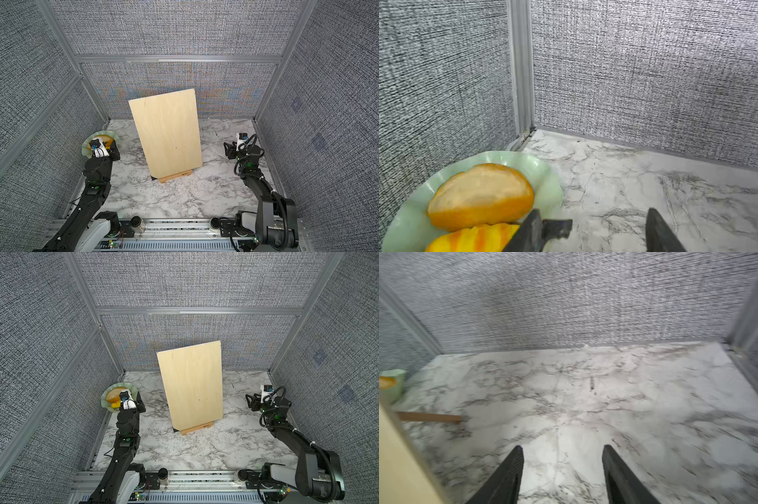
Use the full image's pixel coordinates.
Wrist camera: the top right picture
What is the remaining forward travel for the fingers to reach the plate located at (409,233)? In inches, please.

4.5 inches

Using the camera on my hand, how far up or down is the plate located at (409,233) from where I point? In inches, please.

down: 7.5 inches

Right or left: which way to slide the gripper toward the plate located at (409,233)?

left

